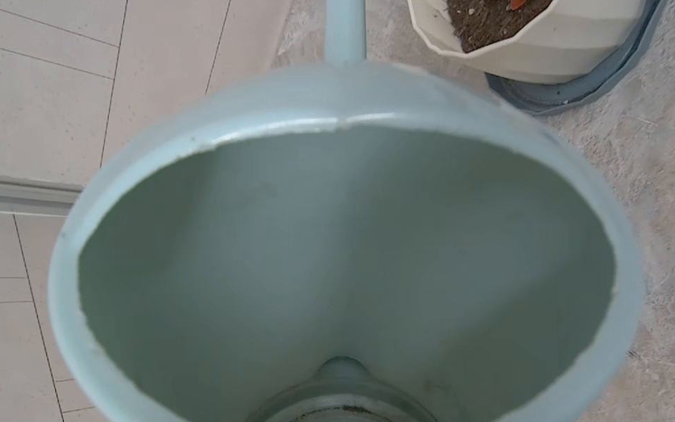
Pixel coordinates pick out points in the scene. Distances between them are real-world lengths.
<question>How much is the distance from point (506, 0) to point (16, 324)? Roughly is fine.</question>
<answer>Roughly 0.51 m</answer>
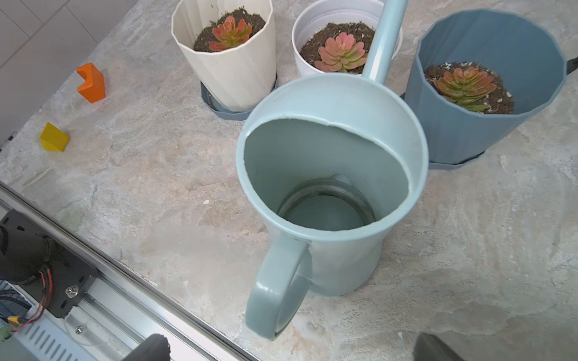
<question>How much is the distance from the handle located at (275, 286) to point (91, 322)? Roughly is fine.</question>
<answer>Roughly 0.35 m</answer>
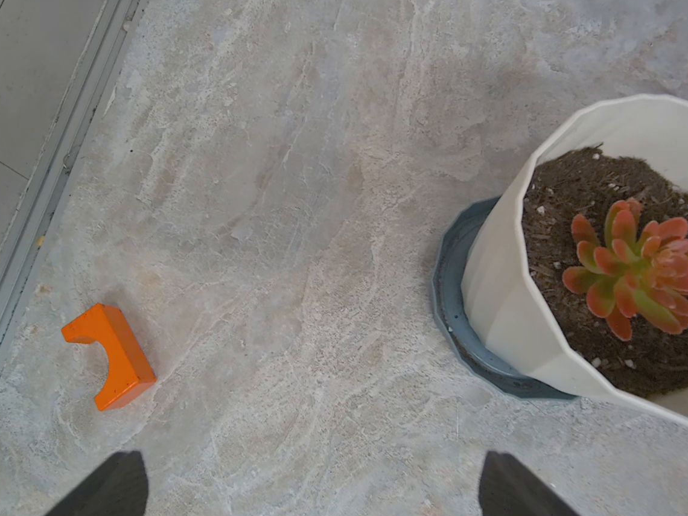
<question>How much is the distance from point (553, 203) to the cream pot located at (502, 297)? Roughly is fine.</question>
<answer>Roughly 0.07 m</answer>
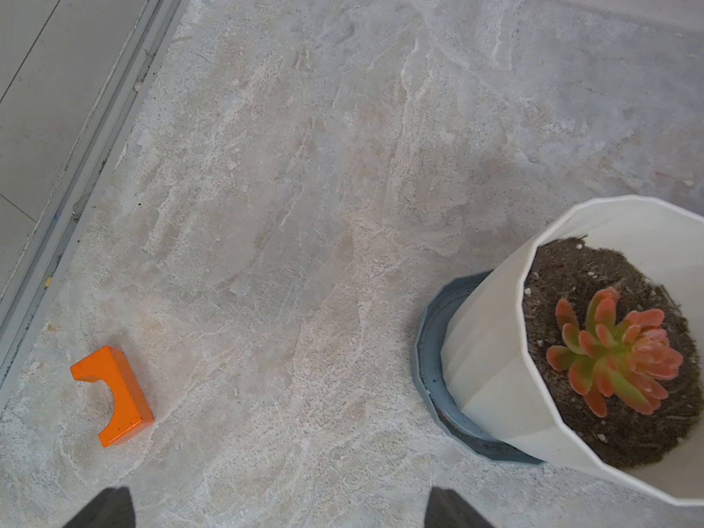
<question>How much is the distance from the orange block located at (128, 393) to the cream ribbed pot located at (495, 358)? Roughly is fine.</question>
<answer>Roughly 0.23 m</answer>
